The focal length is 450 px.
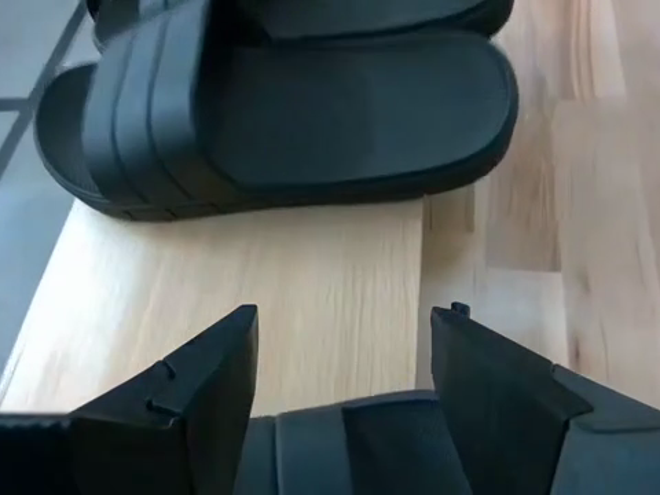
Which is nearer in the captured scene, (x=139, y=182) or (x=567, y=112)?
(x=139, y=182)

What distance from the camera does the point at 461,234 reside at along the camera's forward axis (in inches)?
10.17

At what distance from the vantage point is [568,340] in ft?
0.744

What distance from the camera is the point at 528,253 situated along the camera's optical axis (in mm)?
247

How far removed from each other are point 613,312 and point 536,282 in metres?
0.038

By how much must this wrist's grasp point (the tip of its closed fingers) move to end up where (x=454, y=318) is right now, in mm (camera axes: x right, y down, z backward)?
(21, -5, 13)

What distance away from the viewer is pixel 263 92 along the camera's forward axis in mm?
226

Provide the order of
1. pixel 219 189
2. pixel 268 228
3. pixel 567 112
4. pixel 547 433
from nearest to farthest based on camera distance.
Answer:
pixel 547 433 → pixel 219 189 → pixel 268 228 → pixel 567 112

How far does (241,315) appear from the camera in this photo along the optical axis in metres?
0.098

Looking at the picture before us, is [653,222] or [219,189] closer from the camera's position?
[219,189]

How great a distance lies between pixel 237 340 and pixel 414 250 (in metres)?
0.145

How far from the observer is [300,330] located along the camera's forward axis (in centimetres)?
21.2

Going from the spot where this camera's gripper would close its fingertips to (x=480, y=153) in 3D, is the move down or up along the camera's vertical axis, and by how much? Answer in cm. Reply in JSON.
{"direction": "up", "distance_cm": 5.9}

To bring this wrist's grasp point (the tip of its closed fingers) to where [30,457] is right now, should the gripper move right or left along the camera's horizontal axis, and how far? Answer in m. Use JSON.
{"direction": "left", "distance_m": 0.029}

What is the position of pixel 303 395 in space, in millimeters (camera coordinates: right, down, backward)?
(-12, 67, -199)

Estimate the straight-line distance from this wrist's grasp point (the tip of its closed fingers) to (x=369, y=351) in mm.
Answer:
98

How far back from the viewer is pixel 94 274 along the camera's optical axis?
0.793 ft

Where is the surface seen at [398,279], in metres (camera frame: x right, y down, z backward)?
(0.032, 0.015, -0.212)

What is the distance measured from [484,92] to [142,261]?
191 millimetres

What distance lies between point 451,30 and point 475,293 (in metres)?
0.134

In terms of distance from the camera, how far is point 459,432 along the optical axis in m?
0.088

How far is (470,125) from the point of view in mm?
193

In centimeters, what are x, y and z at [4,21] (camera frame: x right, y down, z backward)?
(-161.1, -112.1, -212.2)

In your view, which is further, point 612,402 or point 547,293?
point 547,293

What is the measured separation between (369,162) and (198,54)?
9.1cm

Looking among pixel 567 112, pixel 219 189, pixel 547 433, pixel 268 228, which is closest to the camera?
pixel 547 433

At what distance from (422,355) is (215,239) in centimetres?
12.2
